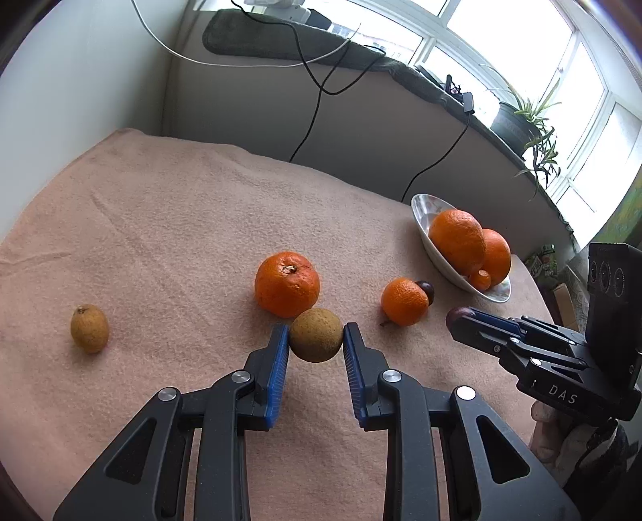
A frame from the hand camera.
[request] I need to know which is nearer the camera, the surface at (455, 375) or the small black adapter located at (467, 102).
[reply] the surface at (455, 375)
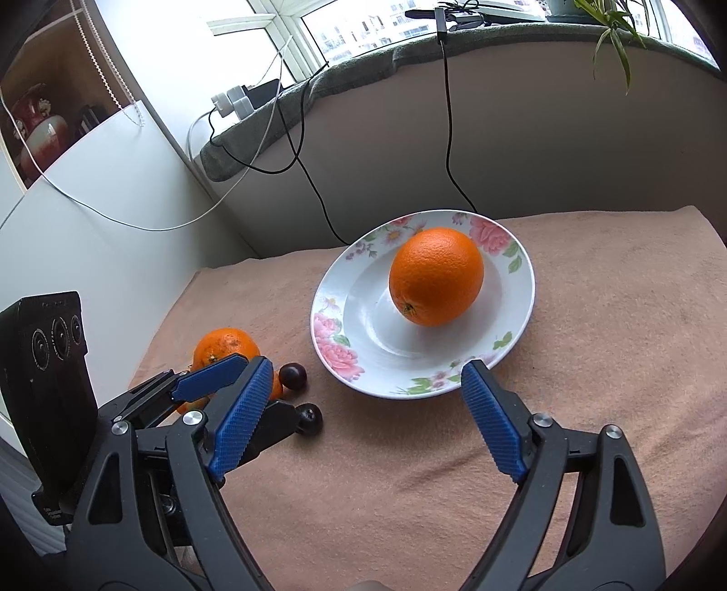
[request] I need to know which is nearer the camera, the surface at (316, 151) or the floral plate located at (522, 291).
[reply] the floral plate located at (522, 291)
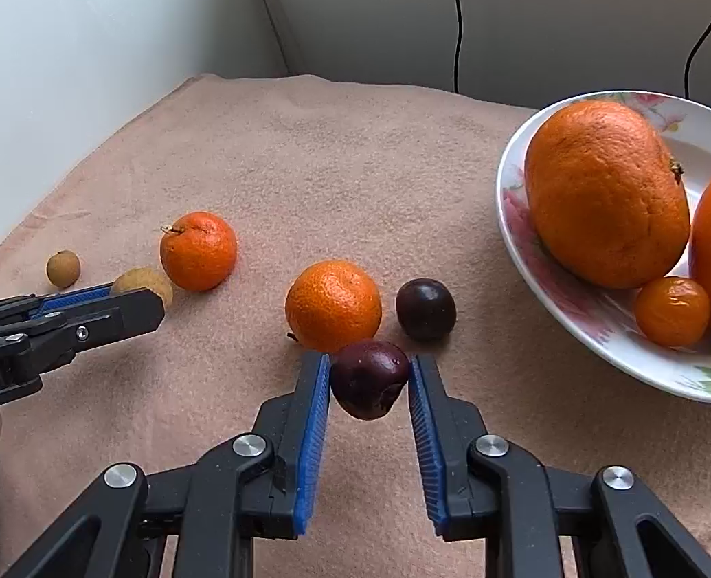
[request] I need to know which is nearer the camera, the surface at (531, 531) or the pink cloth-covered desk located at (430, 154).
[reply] the surface at (531, 531)
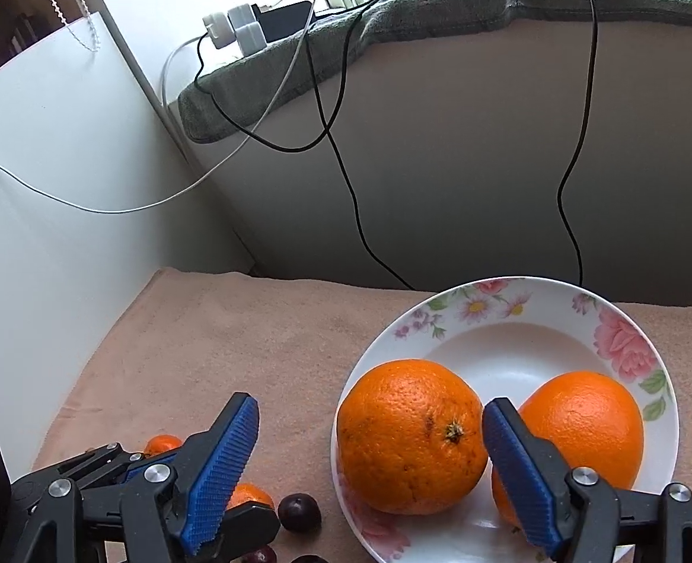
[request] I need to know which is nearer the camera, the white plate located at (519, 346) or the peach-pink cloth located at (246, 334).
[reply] the white plate
